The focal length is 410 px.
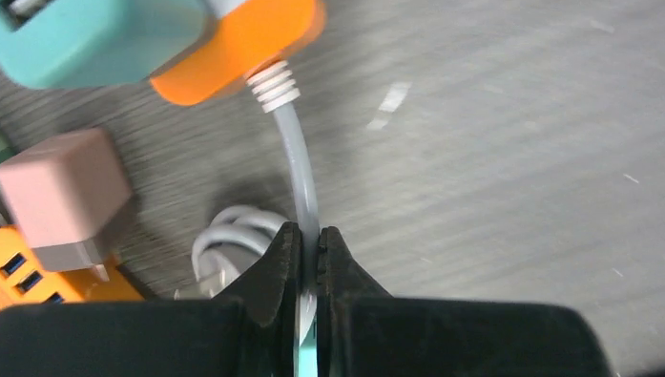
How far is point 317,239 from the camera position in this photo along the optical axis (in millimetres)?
123

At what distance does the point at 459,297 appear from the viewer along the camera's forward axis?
0.217 meters

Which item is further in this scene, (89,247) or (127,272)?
(127,272)

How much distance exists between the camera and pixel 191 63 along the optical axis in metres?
0.109

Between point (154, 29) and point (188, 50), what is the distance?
0.023 meters

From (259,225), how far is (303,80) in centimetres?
6.3

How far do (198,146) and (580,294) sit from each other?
0.670ft

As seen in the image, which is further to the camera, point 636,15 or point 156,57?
point 636,15

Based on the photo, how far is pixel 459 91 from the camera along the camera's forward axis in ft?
0.546

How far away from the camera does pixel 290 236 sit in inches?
4.90

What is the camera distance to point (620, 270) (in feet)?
0.694

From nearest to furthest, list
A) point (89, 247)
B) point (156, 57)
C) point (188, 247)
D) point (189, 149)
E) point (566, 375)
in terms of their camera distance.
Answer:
point (566, 375)
point (156, 57)
point (89, 247)
point (189, 149)
point (188, 247)

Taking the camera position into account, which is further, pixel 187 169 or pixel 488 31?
pixel 187 169

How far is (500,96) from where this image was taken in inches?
6.61

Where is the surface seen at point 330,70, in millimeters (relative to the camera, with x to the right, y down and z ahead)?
(-1, -46, 161)

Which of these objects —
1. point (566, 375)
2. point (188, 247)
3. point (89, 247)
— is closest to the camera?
point (566, 375)

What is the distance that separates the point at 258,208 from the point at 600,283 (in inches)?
6.98

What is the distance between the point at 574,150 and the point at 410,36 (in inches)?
3.47

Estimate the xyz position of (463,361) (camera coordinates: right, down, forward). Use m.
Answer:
(0.010, 0.013, 0.032)

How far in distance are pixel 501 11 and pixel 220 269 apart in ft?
0.483

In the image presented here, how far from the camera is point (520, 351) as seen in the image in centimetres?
3.3

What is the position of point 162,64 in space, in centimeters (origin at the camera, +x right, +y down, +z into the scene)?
(-4.2, -3.0, 9.8)

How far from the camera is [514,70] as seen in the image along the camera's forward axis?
163 mm
